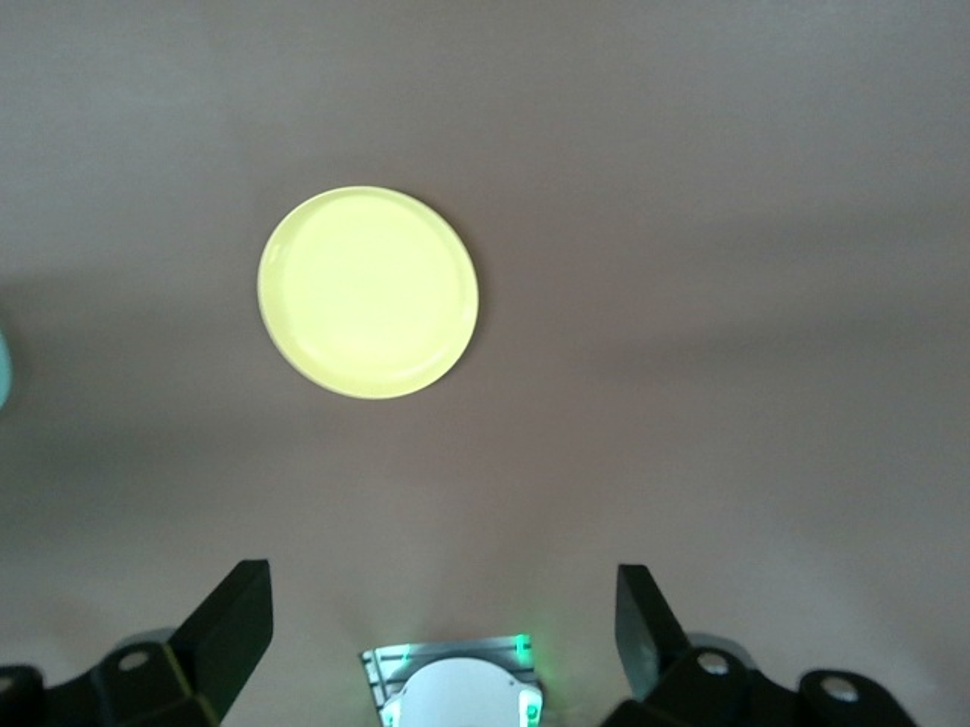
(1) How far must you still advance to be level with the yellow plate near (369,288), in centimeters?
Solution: 36.0cm.
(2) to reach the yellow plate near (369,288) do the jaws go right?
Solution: No
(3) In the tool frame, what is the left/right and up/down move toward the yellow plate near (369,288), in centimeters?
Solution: 9.0cm to the left, 8.6cm up.
